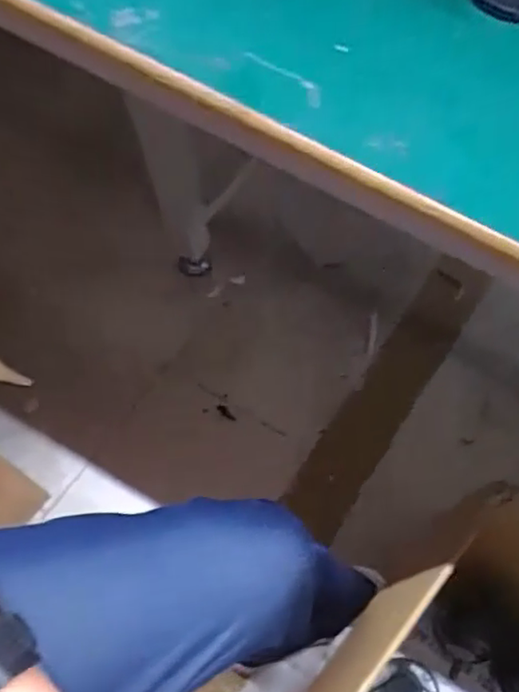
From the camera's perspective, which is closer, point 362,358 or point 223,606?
point 223,606

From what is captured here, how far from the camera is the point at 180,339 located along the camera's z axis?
46.33 inches

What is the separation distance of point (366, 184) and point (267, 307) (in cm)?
87.6

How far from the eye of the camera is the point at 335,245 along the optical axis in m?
1.19

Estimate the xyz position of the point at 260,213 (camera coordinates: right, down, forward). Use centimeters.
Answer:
(1.1, -22.3, 114.7)

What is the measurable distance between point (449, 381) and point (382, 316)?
21.0 centimetres

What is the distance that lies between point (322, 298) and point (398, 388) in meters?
0.24

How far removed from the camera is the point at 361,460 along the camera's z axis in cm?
96.8

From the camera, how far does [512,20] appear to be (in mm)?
336

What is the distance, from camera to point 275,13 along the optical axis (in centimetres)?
34.9

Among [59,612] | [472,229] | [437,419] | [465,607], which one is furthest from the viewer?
[437,419]

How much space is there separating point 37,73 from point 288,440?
2.865 feet

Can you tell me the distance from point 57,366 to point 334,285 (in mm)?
553

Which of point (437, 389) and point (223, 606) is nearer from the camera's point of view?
point (223, 606)

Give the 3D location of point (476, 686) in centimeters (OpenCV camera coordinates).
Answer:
(31.3, 49.4, 78.5)

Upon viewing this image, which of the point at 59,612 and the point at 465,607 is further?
the point at 465,607

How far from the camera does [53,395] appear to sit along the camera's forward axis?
1.22 m

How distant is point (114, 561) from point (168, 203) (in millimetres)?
879

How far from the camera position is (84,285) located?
1.25 meters

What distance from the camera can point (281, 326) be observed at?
1.15 meters

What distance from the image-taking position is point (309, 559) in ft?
1.52

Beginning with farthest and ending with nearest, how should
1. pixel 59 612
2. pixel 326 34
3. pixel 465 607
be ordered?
pixel 465 607 > pixel 59 612 > pixel 326 34

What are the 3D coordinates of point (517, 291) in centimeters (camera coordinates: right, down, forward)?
(50.1, -10.1, 115.8)
